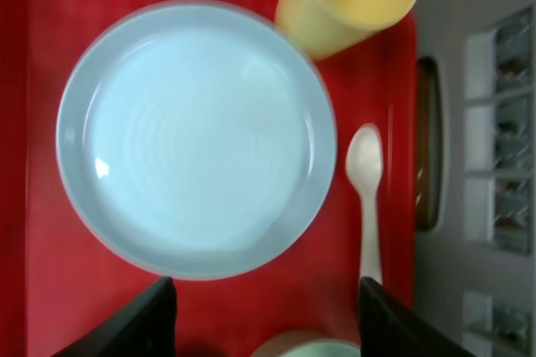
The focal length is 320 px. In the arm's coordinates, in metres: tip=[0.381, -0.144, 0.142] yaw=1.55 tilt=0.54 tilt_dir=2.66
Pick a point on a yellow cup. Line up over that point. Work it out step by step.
Yellow cup: pixel (325, 25)
Where the gripper would land: (217, 229)
Gap right in the image ≈ 0.054 m
Gap up in the image ≈ 0.128 m
Image right, in the arm's axes = (cos(yaw), sin(yaw)) = (cos(1.55), sin(1.55)) = (0.021, 1.000)
Image up, in the arm's axes = (-sin(yaw), cos(yaw)) = (-1.000, 0.021)
Move = gap right × image right + gap up × image up = 0.054 × (0.021, 1.000) + 0.128 × (-1.000, 0.021) = (-0.127, 0.057) m
New position = tip + move = (0.381, -0.144) + (-0.127, 0.057) = (0.254, -0.087) m
Length of the move = √((-0.127)² + 0.057²) = 0.139 m
Lined up already (within 0.02 m)? 0.139 ≥ 0.02, so no
